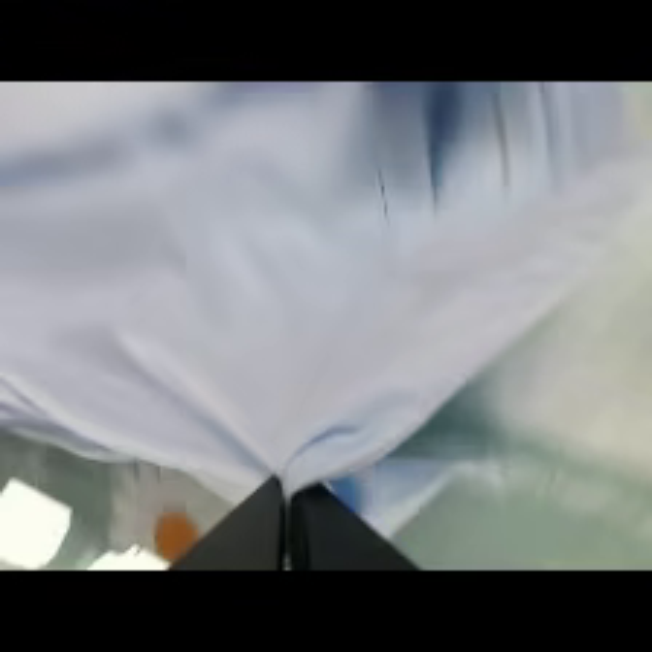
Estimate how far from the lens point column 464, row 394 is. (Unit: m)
Approximately 0.345 m.

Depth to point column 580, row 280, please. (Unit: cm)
Approximately 30.6 cm.

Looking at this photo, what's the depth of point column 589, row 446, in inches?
Approximately 12.7 in.

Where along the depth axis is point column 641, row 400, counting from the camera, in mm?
Approximately 305 mm.

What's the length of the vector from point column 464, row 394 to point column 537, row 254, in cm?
Approximately 7.9 cm.

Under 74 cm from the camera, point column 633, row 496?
Yes.

